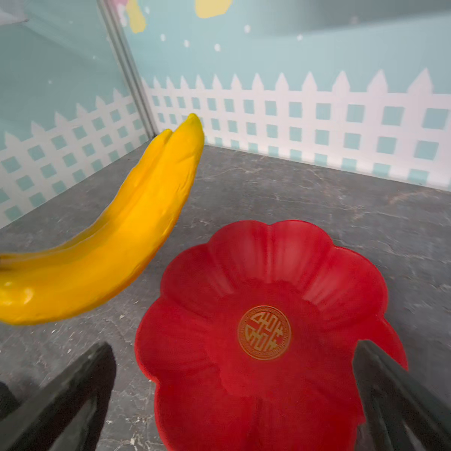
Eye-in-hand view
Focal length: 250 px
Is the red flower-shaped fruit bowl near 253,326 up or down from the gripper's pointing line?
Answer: Down.
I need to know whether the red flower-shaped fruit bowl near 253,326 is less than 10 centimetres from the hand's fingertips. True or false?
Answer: False.
